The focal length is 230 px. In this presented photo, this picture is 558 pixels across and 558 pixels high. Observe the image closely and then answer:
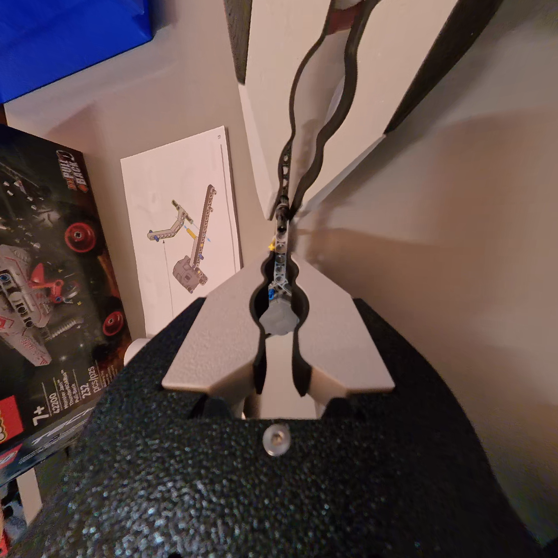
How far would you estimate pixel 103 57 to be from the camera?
0.235m

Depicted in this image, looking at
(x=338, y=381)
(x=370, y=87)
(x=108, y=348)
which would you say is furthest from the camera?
(x=108, y=348)

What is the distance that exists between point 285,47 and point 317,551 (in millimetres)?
133

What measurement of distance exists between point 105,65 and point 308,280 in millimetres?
321

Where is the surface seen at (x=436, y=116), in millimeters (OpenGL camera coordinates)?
(107, 110, -159)

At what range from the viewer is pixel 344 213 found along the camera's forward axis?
0.608 feet

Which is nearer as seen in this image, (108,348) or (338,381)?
(338,381)

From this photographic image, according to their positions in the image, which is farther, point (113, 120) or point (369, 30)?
point (113, 120)

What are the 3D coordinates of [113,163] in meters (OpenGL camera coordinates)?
(-0.179, 0.125, -0.253)

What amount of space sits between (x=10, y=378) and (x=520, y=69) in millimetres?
411

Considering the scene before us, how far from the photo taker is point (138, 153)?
9.46 inches

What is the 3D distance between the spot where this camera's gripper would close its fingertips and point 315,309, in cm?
6.8

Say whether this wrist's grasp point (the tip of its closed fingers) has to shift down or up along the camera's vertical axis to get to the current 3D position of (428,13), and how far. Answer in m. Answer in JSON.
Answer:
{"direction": "up", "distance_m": 0.072}

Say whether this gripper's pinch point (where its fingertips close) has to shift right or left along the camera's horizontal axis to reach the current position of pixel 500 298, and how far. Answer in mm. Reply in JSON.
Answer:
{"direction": "right", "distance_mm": 151}

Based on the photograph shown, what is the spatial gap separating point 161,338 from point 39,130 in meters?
0.380

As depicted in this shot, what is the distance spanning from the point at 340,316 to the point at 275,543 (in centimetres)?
6.2

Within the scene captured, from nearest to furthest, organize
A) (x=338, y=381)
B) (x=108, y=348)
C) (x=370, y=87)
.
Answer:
(x=338, y=381), (x=370, y=87), (x=108, y=348)

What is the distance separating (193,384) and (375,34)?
4.98 inches

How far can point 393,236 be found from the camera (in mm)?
176

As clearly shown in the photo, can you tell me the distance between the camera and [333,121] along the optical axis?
0.107m

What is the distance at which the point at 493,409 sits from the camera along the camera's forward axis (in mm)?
169

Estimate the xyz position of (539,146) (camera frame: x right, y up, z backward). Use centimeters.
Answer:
(16.0, 8.2, -14.4)

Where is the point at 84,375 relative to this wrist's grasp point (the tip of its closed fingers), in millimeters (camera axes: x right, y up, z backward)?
(-188, -108, -73)

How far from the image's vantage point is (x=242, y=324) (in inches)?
3.31

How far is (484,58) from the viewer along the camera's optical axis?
0.147 m

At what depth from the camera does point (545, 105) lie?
14.1cm

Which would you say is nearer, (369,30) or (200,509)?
(200,509)
